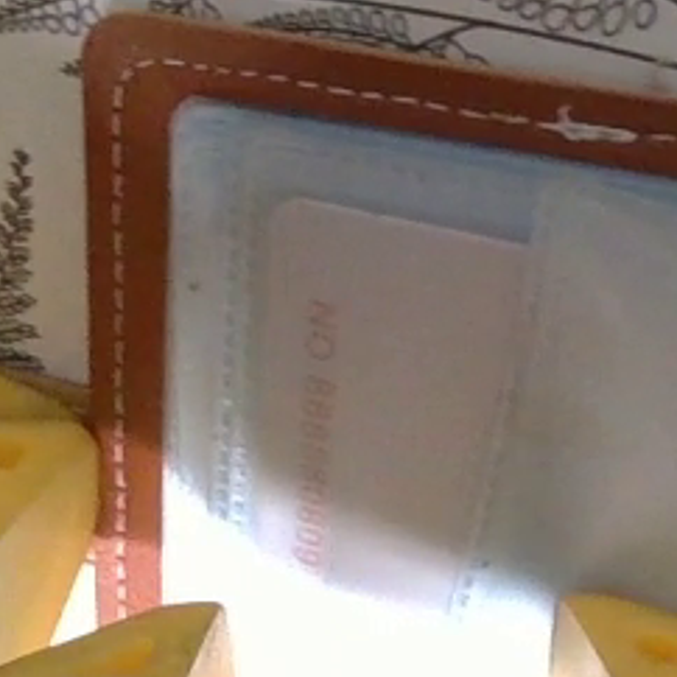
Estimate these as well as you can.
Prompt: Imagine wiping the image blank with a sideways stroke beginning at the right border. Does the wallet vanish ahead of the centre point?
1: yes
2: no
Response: 1

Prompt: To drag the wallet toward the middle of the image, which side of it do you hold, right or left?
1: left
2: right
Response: 1

